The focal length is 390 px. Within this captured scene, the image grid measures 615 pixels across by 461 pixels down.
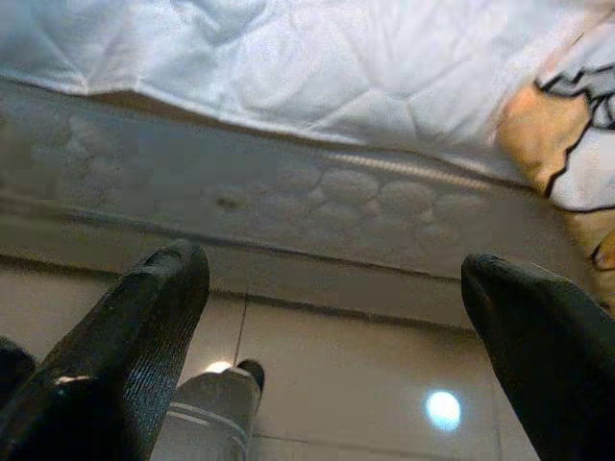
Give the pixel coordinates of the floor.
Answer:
(365, 374)

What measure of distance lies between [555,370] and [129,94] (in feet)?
1.24

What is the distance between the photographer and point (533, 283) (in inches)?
2.93

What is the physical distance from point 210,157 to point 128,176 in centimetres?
12.0

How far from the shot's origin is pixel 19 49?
35.2 centimetres

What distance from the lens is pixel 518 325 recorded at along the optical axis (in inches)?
3.08

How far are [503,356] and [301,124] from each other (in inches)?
12.78

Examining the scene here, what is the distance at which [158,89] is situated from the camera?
1.120 feet

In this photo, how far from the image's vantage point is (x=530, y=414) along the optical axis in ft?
0.25

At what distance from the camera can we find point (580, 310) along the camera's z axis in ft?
0.22

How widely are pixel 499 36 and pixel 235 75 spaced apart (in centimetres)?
26.6

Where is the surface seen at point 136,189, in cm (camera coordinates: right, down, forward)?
(-21.6, -4.7, 49.3)

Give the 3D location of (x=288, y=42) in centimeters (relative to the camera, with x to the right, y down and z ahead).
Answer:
(-1.8, -17.5, 37.1)

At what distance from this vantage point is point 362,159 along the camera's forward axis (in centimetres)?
41.4

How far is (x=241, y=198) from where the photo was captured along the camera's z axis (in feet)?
1.59

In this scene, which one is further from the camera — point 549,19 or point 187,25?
point 549,19

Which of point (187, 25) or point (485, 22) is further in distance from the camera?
point (485, 22)

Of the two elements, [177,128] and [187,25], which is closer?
[187,25]
